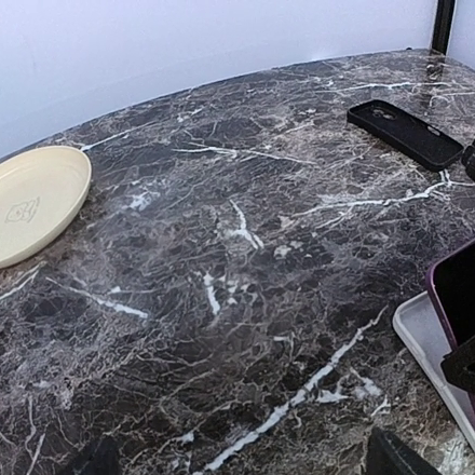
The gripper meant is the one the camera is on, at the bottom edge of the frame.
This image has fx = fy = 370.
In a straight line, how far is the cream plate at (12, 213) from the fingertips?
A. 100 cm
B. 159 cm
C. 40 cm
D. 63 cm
C. 40 cm
